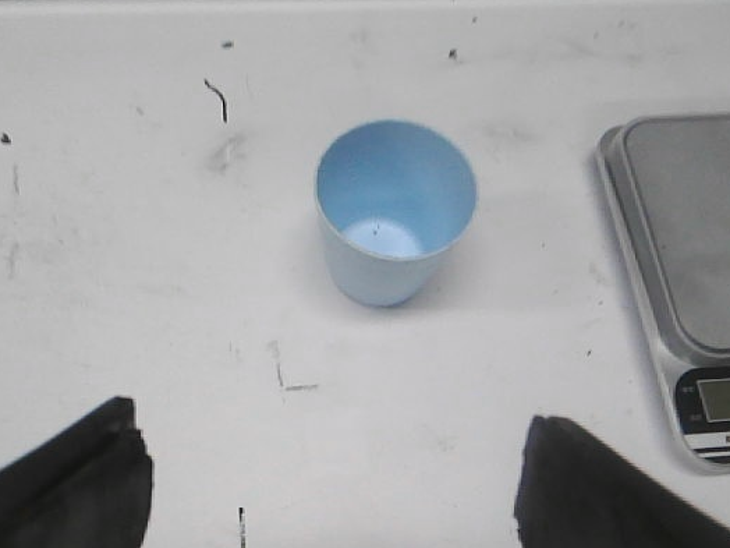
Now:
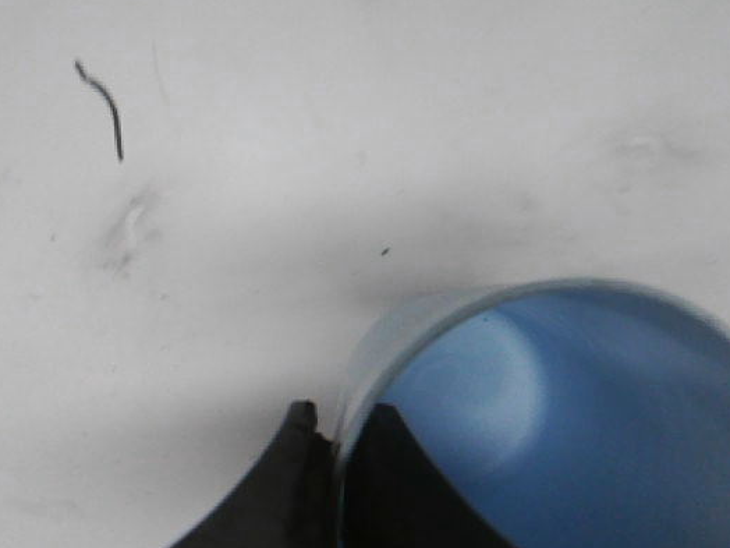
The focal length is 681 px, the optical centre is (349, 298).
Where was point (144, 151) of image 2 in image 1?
[238, 118]
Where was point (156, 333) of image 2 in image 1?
[237, 205]
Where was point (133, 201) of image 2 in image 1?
[230, 141]
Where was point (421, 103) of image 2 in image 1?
[387, 106]
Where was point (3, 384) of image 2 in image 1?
[145, 226]
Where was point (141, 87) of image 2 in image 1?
[239, 89]
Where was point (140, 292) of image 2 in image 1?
[230, 184]
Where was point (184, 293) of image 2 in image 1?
[255, 186]
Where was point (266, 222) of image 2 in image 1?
[303, 154]
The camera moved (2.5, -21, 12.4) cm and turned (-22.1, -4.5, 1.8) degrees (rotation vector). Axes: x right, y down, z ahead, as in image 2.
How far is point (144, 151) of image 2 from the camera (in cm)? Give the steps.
In image 1: (238, 118)
Lens distortion: small
Corrected for the turn = (238, 118) rotated by (22.1, 4.5, -1.8) degrees = (265, -205)
Parallax in y = -205 - 151 = -356 px
Pixels from centre = -205 - 298 = -503 px
Depth = (focal length * move down - pixels from centre * move ahead) / parallax = (681 * (-21) - (-503) * 12.4) / (-356) = (-14301 - (-6237.2)) / (-356) = -8063.8 / (-356) = 22.7 cm
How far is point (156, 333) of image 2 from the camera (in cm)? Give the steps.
In image 1: (237, 205)
Lens distortion: small
Corrected for the turn = (237, 205) rotated by (22.1, 4.5, -1.8) degrees = (272, -87)
Parallax in y = -87 - 333 = -420 px
Pixels from centre = -87 - 298 = -385 px
Depth = (focal length * move down - pixels from centre * move ahead) / parallax = (681 * (-21) - (-385) * 12.4) / (-420) = (-14301 - (-4774)) / (-420) = -9527 / (-420) = 22.7 cm
